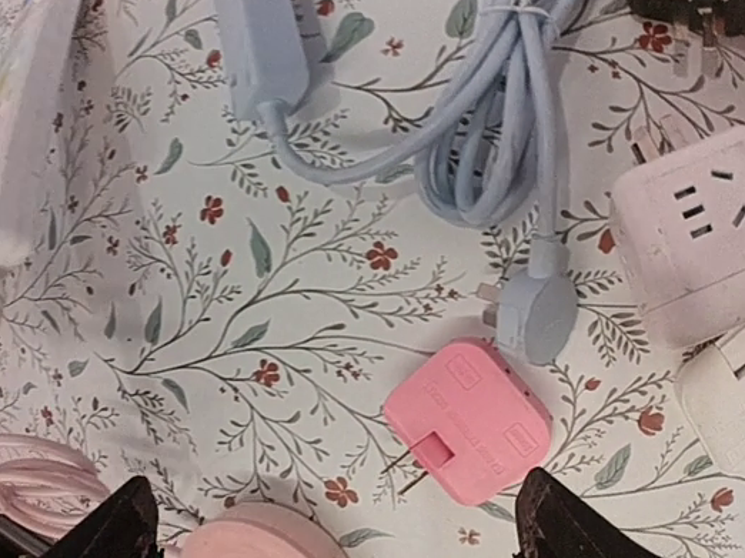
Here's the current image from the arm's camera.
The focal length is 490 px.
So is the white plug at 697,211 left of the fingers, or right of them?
Right

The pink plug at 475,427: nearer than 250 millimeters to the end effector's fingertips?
Yep

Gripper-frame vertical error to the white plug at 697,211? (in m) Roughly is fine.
Up: 0.05 meters

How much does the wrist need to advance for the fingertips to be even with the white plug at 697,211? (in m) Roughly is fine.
0.05 meters

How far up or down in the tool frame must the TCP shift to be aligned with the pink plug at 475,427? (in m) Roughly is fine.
Down: 0.06 meters

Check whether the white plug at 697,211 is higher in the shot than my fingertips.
Yep

